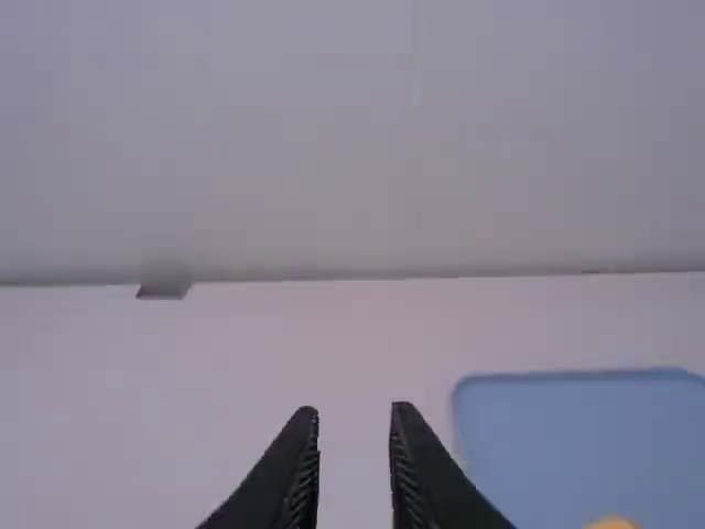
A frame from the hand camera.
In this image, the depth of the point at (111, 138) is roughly 49 cm.
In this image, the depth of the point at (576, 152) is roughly 51 cm.
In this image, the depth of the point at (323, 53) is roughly 44 cm.
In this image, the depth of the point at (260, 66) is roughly 44 cm.
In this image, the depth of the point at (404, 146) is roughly 50 cm.
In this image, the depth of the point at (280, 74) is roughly 45 cm.
